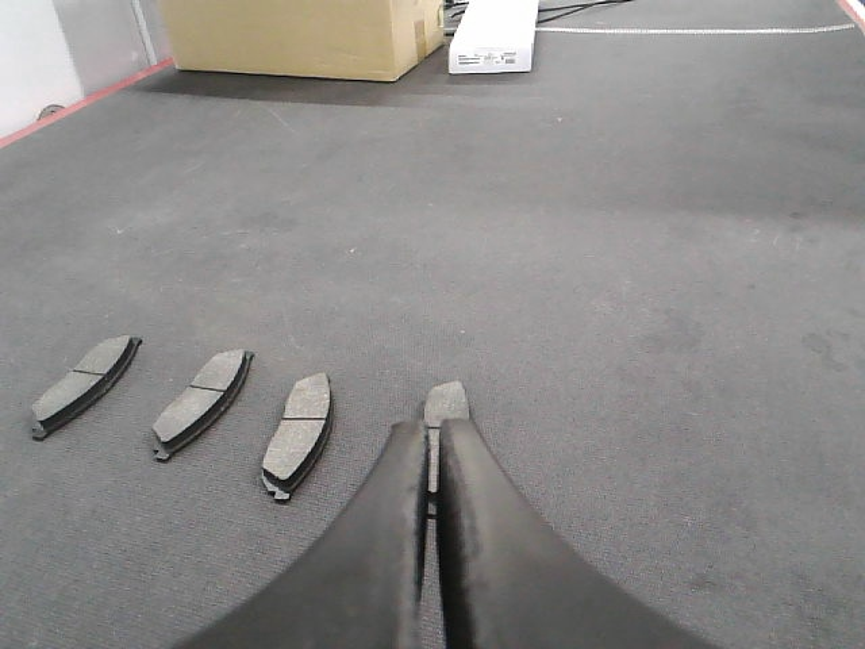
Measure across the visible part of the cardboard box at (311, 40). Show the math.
Real size ≈ 50.3 cm
Opposite edges: (170, 40), (442, 40)
Size in the image = 442 - 170 = 272 px
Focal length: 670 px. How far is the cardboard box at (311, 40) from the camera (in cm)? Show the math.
Depth = focal length · real size / size in the image = 670 · 50.3 / 272 = 123.9 cm
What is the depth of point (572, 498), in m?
0.419
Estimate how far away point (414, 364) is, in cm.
53.5
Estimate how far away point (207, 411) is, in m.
0.492
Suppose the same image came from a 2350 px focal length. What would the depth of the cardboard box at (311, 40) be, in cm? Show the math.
Depth = focal length · real size / size in the image = 2350 · 50.3 / 272 = 434.6 cm
